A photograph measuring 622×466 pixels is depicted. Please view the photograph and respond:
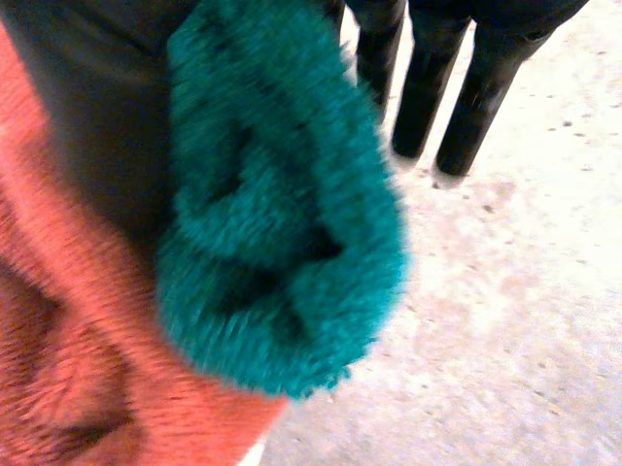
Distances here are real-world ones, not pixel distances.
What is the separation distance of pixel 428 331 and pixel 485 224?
0.164 m

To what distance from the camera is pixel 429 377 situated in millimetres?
532

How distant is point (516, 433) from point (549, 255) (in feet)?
0.823

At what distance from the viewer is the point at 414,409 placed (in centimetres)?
53.9

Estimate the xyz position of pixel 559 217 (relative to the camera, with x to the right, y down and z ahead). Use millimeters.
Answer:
(328, -16, 495)

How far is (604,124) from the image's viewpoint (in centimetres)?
47.9

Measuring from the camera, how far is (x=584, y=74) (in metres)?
0.477

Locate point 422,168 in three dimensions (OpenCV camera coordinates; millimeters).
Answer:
(152, -82, 509)

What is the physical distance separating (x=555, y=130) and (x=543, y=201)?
0.091 meters

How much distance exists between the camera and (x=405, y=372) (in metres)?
0.536

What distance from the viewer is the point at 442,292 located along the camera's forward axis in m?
0.520

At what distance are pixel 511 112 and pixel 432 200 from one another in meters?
0.150

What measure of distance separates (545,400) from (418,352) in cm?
18.2

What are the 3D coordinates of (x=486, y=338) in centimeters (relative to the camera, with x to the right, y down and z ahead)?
(24.3, 14.8, 51.9)

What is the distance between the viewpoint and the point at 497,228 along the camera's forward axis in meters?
0.505

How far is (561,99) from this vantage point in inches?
18.99

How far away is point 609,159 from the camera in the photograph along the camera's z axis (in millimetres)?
482

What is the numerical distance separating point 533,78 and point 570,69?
4.5 centimetres
